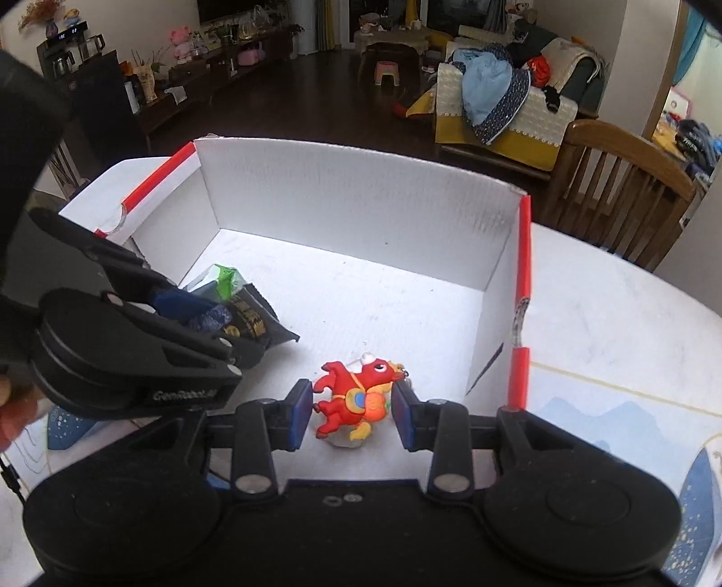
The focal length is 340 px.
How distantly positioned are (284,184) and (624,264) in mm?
396

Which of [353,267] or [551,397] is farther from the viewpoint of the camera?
[353,267]

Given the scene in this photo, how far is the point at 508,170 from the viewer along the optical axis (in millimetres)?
1615

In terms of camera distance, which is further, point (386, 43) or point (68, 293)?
point (386, 43)

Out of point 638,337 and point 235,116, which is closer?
point 638,337

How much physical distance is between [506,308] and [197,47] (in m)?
3.480

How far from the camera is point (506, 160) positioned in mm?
1526

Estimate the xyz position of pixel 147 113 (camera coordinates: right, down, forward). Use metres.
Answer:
(-1.524, -1.425, 1.806)

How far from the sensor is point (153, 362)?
9.2cm

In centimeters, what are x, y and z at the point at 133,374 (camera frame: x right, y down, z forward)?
(-6.4, 1.9, 8.0)

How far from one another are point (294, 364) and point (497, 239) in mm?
178

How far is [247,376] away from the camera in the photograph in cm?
24.1

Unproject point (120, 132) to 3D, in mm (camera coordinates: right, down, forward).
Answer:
(-1585, -1189, 1624)

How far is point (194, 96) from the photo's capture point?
7.141 ft

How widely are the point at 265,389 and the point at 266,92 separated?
3.108 meters

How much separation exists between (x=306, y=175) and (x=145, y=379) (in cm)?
21.1

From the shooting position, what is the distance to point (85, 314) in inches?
3.35

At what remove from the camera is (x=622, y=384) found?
0.227 metres

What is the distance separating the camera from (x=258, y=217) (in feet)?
1.001

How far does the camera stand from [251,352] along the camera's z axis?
0.627ft

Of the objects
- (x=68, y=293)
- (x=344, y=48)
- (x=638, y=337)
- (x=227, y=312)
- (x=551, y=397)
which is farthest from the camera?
(x=344, y=48)

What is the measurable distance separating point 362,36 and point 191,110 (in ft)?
5.578

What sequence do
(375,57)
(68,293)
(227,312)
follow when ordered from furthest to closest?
1. (375,57)
2. (227,312)
3. (68,293)
